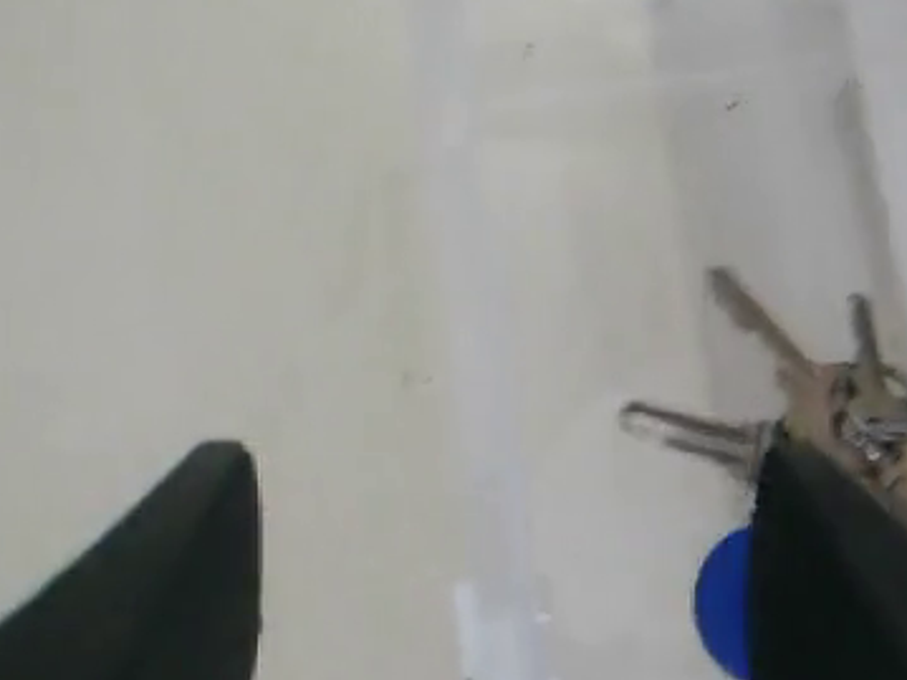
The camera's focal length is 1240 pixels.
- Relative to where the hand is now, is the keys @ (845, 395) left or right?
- Right
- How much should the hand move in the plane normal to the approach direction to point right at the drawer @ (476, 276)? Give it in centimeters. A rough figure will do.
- 1 centimeter to the left, then 7 centimeters down
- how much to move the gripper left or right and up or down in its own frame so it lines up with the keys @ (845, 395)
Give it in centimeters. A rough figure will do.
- 10 centimeters right, 11 centimeters down
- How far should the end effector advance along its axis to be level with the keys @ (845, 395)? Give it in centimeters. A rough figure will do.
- About 21 centimeters
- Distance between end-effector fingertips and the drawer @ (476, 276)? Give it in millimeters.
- About 236 millimeters
